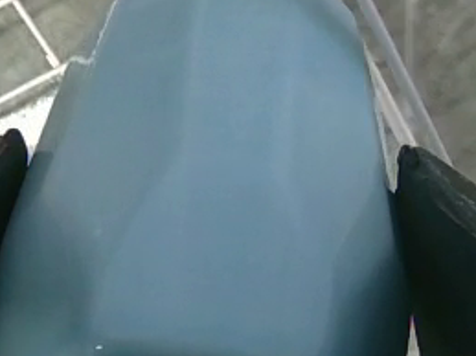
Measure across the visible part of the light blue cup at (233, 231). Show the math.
True size ≈ 6.3 cm
Opposite edges: (10, 231), (390, 231)
Size in pixels = 390 - 10 = 380 px
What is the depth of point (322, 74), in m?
0.145
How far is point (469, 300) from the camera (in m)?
0.097
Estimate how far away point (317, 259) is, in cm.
10.8
